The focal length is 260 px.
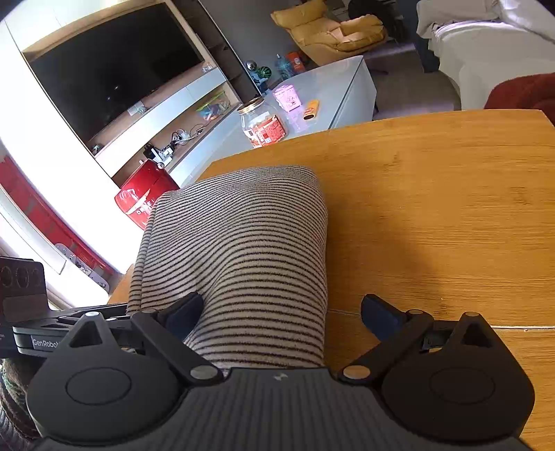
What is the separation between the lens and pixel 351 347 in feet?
0.471

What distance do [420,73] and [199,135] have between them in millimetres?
2157

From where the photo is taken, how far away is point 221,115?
8.376 feet

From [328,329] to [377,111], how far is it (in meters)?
1.685

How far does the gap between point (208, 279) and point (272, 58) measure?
423.1cm

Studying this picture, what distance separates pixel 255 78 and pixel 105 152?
2.155m

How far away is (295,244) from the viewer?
147 millimetres

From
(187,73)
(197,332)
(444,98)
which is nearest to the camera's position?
(197,332)

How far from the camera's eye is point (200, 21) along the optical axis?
216.3 centimetres

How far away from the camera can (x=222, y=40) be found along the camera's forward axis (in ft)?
8.066

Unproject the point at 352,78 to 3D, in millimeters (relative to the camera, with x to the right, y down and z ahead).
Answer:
(304, -659, 911)

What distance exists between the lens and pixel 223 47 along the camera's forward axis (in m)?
2.489

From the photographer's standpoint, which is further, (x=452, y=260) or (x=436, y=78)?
(x=436, y=78)

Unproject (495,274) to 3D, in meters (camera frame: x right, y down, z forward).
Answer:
(0.136, 0.024, 0.120)

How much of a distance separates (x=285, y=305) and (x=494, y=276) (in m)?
0.132

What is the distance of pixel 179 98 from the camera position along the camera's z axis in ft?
6.897

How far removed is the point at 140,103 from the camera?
6.154ft

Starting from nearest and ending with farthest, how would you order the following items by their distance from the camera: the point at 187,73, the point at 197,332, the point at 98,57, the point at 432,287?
the point at 197,332
the point at 432,287
the point at 98,57
the point at 187,73

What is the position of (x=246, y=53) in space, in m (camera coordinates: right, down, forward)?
(-0.452, -2.477, 2.885)

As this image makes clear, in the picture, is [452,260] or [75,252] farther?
[75,252]

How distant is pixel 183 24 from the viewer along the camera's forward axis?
6.464ft

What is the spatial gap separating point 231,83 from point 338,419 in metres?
3.213

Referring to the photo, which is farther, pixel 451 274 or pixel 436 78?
pixel 436 78
